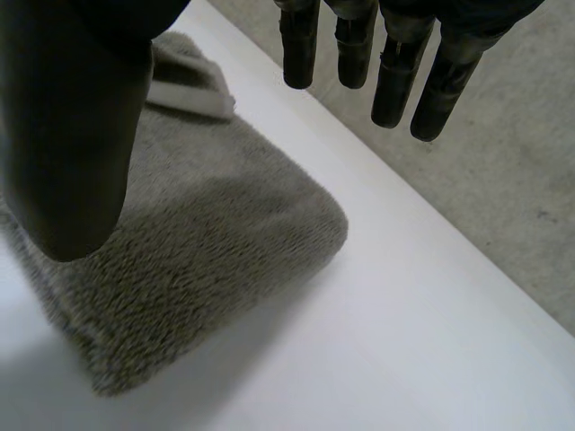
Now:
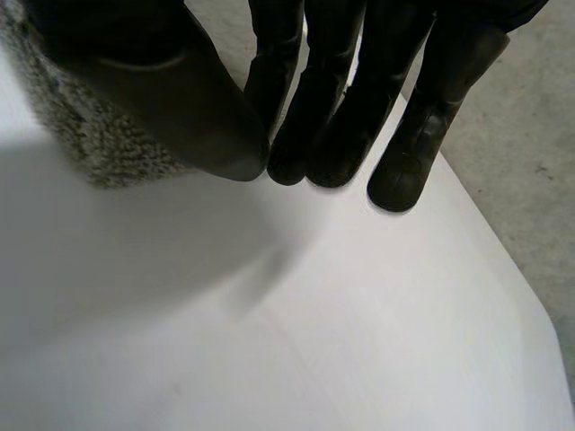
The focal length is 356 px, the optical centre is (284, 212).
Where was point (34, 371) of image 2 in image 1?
out of view
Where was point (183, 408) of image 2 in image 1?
out of view
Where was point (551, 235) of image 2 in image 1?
[574, 277]
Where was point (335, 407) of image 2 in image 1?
out of view
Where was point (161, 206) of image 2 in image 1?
[165, 372]
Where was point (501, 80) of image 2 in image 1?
[479, 138]
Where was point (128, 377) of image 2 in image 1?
out of view
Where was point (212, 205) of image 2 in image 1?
[214, 354]
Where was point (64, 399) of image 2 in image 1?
out of view
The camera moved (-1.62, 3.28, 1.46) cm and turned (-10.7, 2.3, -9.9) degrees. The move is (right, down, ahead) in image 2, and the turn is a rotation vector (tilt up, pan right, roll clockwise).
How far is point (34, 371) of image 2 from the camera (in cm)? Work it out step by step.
Same point in image 1: out of view, so can't triangulate
Estimated depth ≈ 9.4 cm
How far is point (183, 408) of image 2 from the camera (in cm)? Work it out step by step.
Same point in image 1: out of view, so can't triangulate
Estimated depth ≈ 11.5 cm
